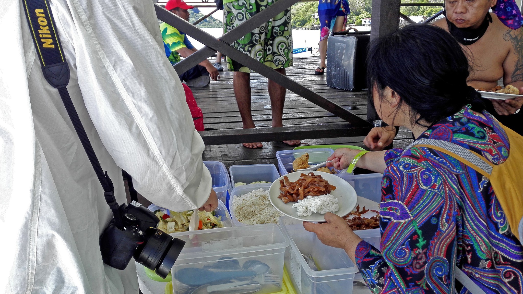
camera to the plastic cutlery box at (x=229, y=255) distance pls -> 132.0 cm
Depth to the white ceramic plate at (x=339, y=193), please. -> 149.3 cm
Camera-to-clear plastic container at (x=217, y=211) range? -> 164.2 cm
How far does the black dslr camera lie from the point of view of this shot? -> 103.7 cm
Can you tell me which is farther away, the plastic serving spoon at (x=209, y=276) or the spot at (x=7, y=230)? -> the plastic serving spoon at (x=209, y=276)
